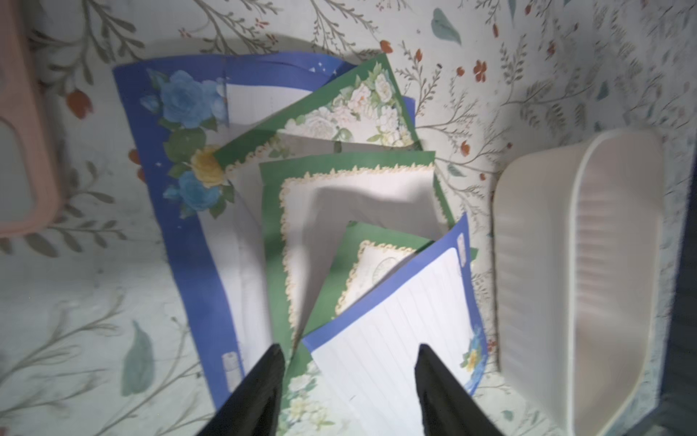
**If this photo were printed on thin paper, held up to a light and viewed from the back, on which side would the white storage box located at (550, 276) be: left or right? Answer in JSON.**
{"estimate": "left"}

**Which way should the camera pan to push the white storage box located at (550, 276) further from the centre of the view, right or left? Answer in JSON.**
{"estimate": "left"}

